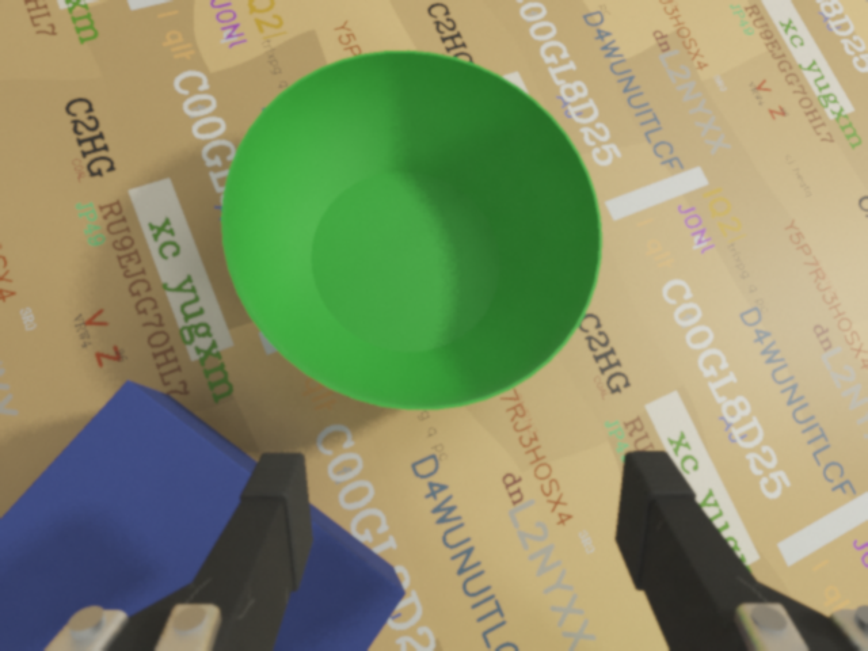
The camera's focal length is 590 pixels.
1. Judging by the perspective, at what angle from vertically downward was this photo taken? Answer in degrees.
15
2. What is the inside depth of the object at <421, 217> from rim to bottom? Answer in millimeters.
41
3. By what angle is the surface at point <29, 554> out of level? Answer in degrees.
0
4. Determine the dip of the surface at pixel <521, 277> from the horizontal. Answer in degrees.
45
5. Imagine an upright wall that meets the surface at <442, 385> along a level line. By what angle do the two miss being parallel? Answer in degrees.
34
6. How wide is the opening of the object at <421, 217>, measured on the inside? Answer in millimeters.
125
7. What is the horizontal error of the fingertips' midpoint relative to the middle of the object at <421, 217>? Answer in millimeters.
87
